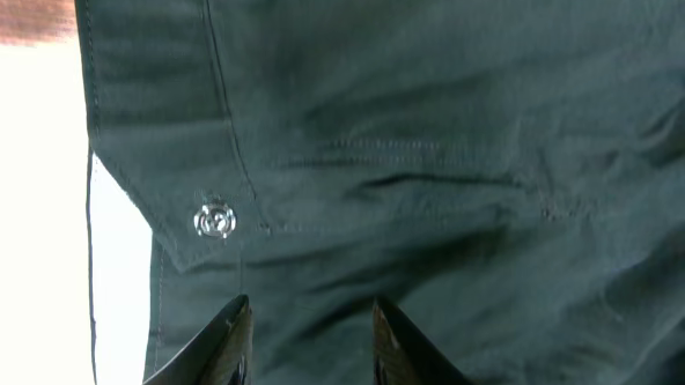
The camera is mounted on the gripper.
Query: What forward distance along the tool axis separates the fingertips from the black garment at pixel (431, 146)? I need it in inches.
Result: Roughly 4.0 inches
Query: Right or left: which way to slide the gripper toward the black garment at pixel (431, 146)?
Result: Right
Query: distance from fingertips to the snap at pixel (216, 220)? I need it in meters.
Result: Roughly 0.079 meters
